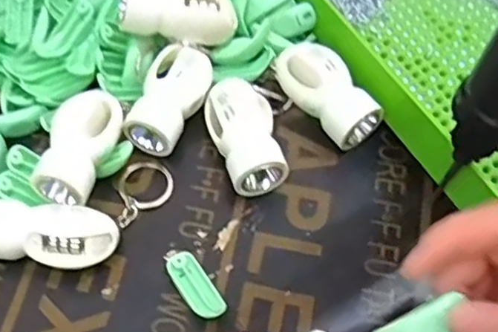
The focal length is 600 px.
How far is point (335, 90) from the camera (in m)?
0.321
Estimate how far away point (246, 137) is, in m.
0.311
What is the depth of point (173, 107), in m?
0.321
